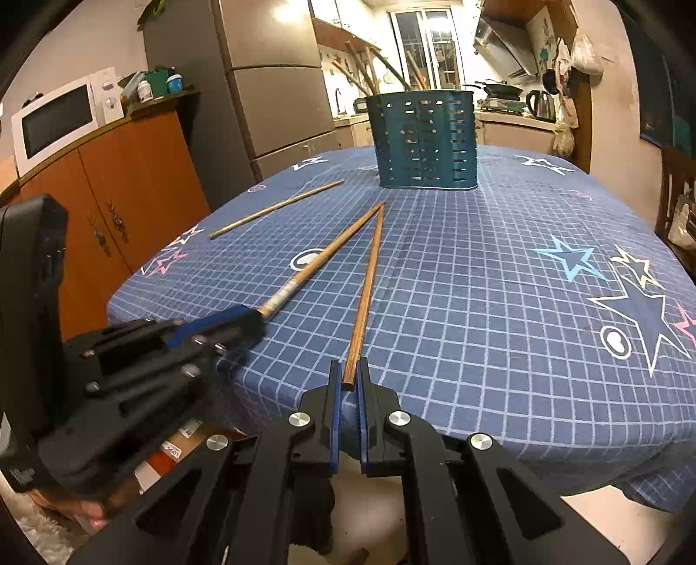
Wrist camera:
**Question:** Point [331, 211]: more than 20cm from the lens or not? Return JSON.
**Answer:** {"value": true}

